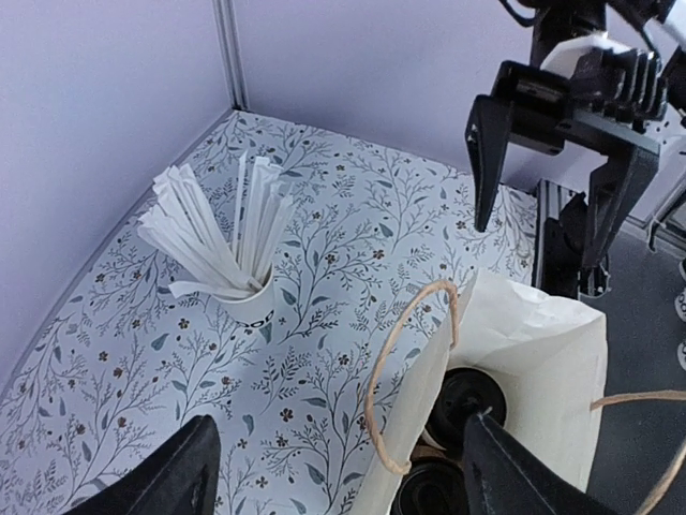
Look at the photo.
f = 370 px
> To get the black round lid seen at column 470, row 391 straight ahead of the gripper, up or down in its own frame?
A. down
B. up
A
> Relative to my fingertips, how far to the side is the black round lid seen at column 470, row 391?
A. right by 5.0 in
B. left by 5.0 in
A
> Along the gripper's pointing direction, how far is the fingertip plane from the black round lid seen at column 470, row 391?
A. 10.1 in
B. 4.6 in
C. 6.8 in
C
